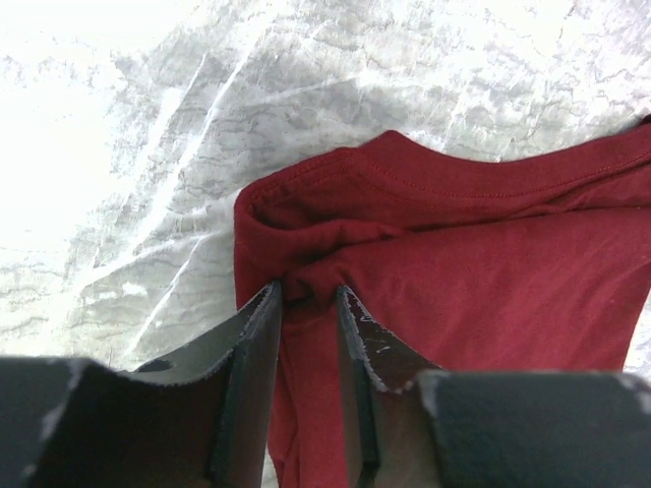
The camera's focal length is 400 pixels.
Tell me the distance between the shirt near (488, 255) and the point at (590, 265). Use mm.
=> about 75 mm
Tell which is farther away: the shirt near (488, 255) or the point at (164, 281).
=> the shirt near (488, 255)
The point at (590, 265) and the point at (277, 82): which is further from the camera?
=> the point at (590, 265)
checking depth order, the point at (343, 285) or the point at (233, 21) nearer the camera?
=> the point at (233, 21)
